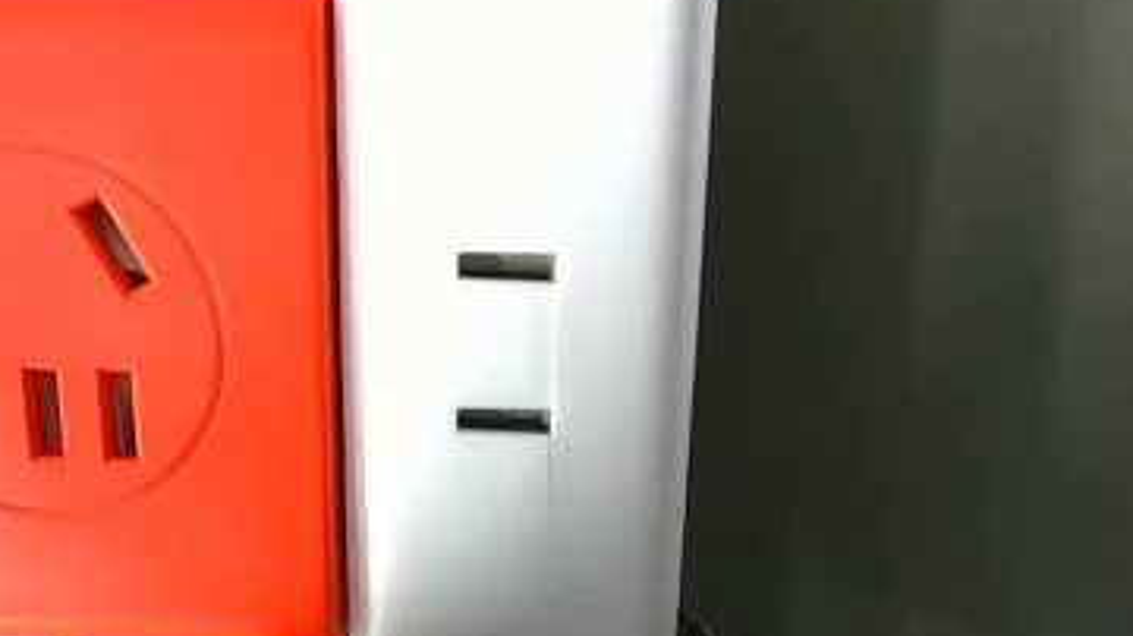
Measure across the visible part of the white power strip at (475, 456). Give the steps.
True span ≈ 2.9 cm
Edges: (347, 456), (684, 456)
Span in the image = 684 - 347 = 337 px
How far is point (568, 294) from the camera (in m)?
0.10
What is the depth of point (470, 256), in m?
0.10
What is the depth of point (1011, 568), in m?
0.13
